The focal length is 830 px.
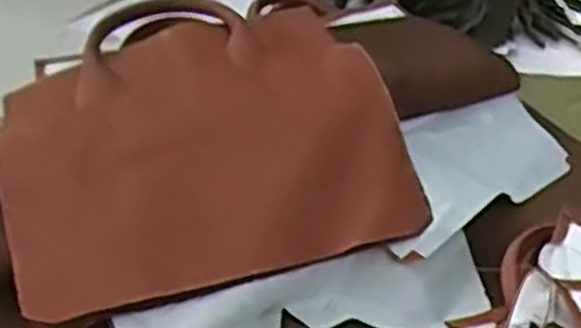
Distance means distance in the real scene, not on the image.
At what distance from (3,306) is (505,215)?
0.338 m

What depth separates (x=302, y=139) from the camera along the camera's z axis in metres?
0.538

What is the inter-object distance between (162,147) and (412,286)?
0.185 metres

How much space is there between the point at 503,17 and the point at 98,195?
71.8cm

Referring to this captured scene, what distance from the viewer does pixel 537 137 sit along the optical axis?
681mm

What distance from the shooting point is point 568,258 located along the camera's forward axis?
0.470m

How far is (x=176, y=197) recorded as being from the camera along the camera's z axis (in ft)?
1.652

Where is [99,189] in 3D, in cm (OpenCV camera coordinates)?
(-10.9, 1.5, 48.3)

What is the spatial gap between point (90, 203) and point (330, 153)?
6.00 inches

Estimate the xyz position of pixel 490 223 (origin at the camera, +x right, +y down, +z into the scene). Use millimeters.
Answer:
(141, 42, 579)

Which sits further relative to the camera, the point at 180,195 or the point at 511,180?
the point at 511,180

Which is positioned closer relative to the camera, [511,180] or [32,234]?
[32,234]

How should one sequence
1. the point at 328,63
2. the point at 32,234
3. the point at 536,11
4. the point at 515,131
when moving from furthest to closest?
1. the point at 536,11
2. the point at 515,131
3. the point at 328,63
4. the point at 32,234

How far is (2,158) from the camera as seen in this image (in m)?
0.485

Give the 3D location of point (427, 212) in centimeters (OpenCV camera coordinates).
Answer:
(8.9, 3.1, 53.6)

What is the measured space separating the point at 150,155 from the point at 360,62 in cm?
15.9

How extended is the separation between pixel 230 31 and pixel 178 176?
136mm

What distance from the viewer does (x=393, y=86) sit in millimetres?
636

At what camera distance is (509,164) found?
0.646 meters

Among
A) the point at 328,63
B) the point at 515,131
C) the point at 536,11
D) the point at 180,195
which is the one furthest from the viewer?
the point at 536,11

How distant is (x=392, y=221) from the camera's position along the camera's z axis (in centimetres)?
52.3

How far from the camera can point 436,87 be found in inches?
26.06
